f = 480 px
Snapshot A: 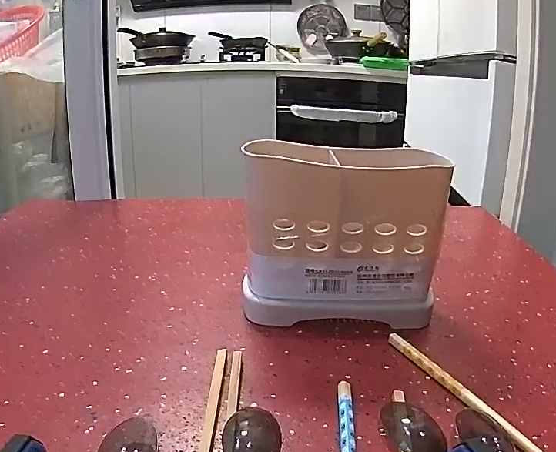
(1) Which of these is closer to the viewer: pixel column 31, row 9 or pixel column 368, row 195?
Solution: That would be pixel column 368, row 195.
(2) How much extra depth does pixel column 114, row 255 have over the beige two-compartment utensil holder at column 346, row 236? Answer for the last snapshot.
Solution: The gap is 16.0cm.
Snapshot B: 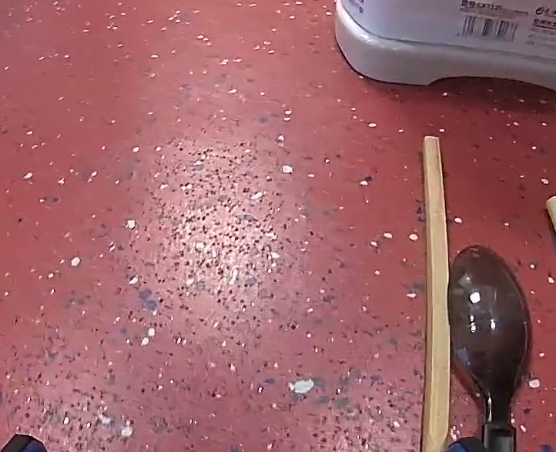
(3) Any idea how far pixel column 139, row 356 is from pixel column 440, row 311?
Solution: Just about 8.0cm.
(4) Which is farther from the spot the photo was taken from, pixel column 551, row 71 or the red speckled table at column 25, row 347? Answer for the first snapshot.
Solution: Pixel column 551, row 71 is further.
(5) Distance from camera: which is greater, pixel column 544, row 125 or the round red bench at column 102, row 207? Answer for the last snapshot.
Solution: Pixel column 544, row 125 is the farther one.
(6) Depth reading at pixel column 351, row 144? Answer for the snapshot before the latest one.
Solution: 210.7cm or so.
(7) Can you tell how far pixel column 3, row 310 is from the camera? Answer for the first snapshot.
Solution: Roughly 36.9cm from the viewpoint.
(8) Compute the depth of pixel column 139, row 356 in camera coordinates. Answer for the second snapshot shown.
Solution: Maybe 11.5cm.
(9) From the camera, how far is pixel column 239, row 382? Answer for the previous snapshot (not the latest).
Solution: Approximately 29.1cm.
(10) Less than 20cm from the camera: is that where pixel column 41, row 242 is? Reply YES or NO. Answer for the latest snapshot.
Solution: YES
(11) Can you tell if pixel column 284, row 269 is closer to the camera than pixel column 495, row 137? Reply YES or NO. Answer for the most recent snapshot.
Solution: YES
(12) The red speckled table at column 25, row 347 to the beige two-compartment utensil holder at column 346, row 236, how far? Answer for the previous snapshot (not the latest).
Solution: It comes to 25.5cm.
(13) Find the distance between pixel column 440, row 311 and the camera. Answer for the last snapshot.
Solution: That's 12.0cm.
